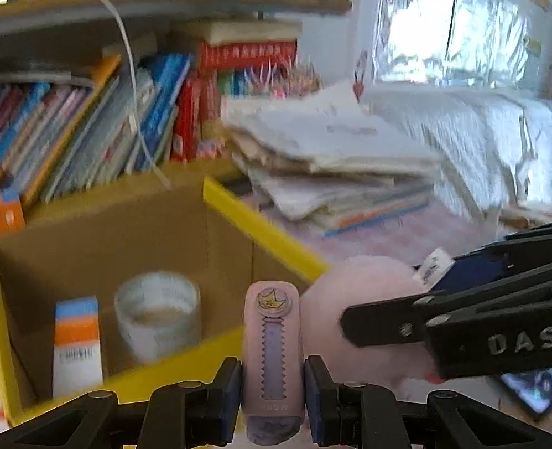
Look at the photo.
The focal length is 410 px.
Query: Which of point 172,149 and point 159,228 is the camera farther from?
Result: point 172,149
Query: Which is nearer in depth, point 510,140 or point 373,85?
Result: point 373,85
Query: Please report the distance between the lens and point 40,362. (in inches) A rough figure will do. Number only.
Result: 13
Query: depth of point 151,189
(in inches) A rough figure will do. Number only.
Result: 24
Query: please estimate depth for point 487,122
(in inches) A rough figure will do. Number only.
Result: 56
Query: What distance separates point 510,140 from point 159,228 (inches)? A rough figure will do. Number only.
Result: 63
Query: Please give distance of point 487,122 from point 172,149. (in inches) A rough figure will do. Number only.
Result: 50
